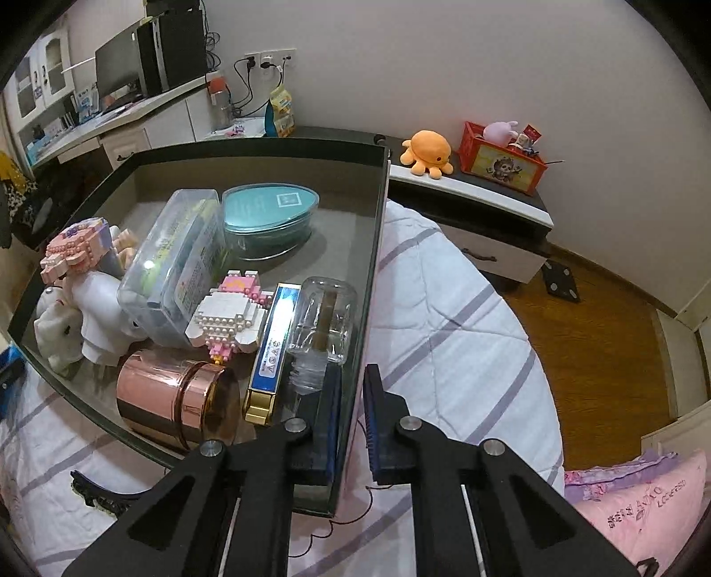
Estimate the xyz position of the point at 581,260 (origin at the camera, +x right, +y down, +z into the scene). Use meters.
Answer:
(1.438, -0.273, 1.232)

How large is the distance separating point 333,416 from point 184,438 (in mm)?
67

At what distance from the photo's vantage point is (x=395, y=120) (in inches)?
37.61

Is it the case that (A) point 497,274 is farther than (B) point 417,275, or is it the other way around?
(A) point 497,274

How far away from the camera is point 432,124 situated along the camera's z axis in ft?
3.064

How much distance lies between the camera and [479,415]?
13.5 cm

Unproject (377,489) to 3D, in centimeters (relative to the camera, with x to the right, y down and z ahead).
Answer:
(1.3, 9.2, 11.4)

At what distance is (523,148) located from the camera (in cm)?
80.5

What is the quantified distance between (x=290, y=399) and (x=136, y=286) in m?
0.095

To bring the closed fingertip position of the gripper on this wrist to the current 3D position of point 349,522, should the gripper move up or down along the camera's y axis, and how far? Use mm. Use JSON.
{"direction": "down", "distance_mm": 70}

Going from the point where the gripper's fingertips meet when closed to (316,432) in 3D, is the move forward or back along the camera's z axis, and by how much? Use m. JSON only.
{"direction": "back", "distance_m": 0.055}

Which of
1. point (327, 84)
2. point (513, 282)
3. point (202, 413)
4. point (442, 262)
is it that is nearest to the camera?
point (202, 413)

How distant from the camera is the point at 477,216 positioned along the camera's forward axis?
0.876 meters

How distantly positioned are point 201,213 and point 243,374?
0.093 meters

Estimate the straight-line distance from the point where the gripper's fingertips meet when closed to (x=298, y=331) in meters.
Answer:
0.035

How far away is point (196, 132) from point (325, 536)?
4.246ft

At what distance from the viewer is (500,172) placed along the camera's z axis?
0.839m

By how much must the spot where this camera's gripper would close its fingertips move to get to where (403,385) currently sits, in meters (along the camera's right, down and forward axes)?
(0.028, 0.008, 0.015)

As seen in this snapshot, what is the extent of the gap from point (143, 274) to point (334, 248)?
130mm

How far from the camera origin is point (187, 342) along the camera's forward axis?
0.131 meters

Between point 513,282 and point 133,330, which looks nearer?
point 133,330

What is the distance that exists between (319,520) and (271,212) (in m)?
0.184

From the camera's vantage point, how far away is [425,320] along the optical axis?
167 millimetres

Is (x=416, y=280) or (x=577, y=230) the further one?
(x=577, y=230)

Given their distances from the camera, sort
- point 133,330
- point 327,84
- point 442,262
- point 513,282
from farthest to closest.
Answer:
point 513,282, point 327,84, point 442,262, point 133,330

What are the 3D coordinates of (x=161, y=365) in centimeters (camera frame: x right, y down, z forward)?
(-8.5, 2.8, 10.1)

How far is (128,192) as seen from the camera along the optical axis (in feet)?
0.685
